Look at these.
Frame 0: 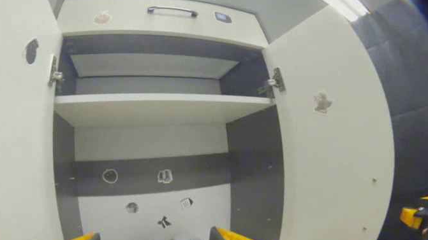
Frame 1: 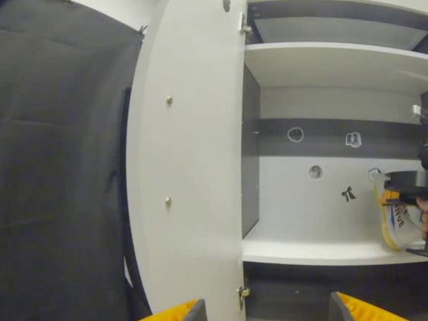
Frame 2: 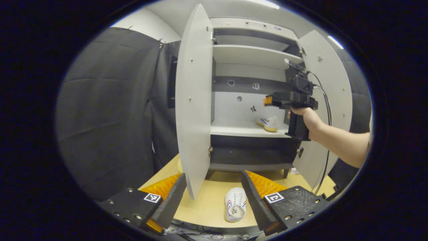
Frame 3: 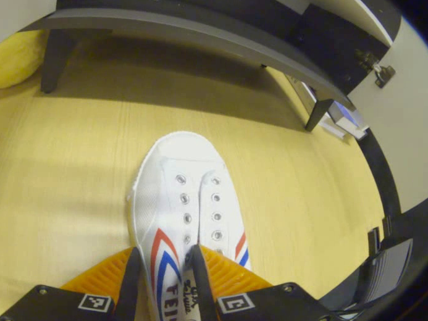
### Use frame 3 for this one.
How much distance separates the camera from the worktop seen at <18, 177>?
0.113 m

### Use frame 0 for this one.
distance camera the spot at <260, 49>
0.490 m

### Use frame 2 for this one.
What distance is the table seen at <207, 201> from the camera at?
0.354 m

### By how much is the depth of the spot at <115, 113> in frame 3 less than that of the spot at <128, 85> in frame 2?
0.523 m

